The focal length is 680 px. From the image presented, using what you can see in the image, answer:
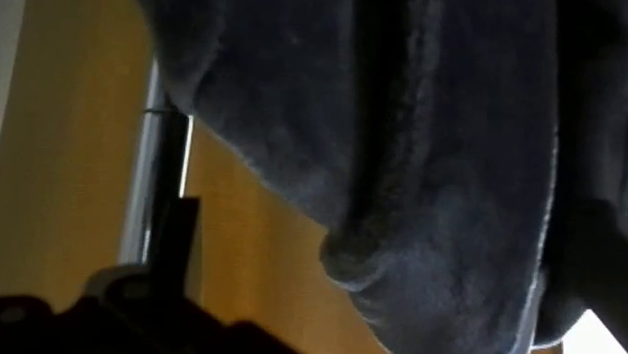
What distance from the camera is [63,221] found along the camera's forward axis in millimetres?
1105

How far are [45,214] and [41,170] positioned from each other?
0.259 feet

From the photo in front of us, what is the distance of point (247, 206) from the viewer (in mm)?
1105

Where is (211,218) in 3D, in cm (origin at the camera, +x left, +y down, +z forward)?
(16.6, 6.7, 109.8)

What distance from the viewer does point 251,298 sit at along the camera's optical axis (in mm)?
1067

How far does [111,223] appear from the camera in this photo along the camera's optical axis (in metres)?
1.111

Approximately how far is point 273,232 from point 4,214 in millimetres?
451

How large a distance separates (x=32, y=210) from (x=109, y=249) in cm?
14.9

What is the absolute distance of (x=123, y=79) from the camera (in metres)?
1.186

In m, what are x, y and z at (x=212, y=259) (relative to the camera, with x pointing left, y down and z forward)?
(0.162, 0.131, 1.081)

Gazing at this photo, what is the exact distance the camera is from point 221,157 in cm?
112.4

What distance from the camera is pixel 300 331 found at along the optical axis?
1058mm

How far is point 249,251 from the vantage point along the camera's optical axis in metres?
1.086

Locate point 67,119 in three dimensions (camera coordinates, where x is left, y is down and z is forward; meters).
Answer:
(0.430, -0.100, 1.156)

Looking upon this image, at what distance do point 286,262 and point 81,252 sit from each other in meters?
0.335

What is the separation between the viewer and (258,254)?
3.561 feet
